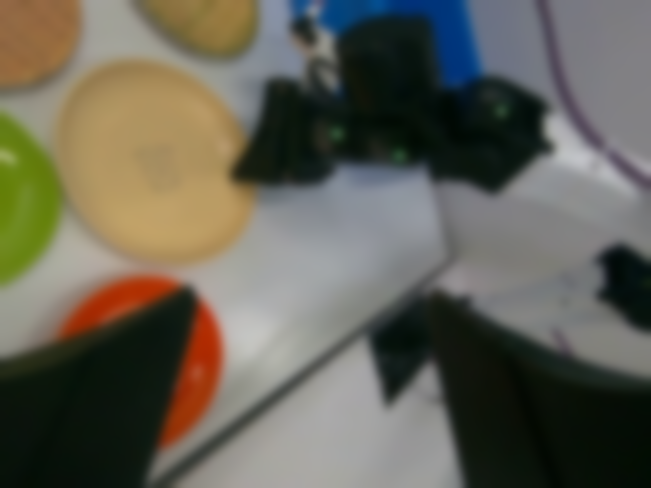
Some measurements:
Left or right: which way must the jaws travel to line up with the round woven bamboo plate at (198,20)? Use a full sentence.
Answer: Aligning the TCP with the round woven bamboo plate at (198,20) requires a shift to the left.
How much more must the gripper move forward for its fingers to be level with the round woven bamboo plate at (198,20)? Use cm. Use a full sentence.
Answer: To be level with the round woven bamboo plate at (198,20), the gripper must still advance 39.5 centimeters.
